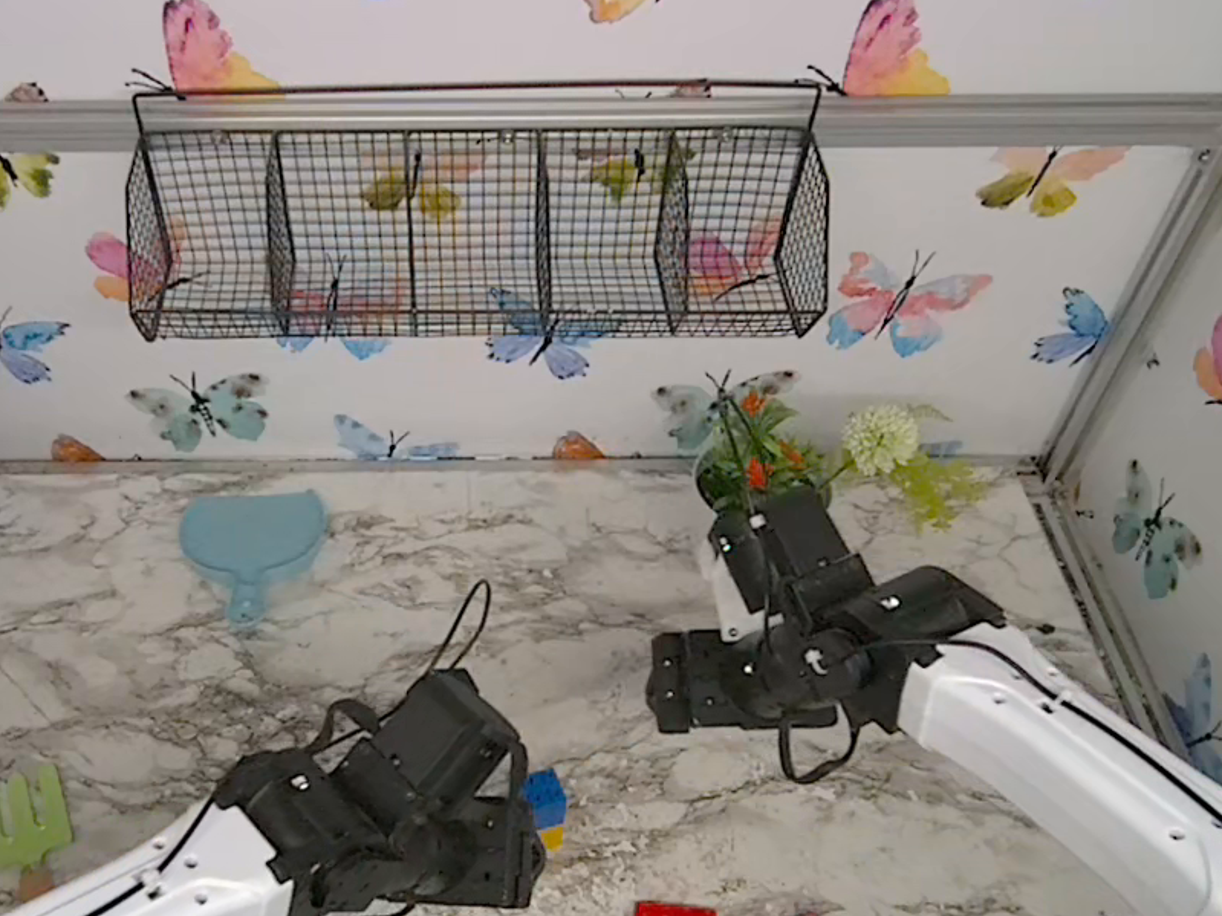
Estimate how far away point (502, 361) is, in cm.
117.2
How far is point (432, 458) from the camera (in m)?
1.279
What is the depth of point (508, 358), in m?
1.171
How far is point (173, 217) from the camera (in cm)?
99.9
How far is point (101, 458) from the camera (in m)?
1.285
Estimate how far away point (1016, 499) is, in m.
1.213
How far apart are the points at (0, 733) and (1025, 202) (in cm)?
103.7
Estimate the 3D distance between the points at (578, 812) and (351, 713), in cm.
40.7
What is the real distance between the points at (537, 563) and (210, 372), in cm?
39.2
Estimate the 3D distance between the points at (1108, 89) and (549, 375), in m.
0.537
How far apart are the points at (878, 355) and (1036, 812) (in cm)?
73.1
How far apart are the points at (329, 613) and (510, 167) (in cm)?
44.1
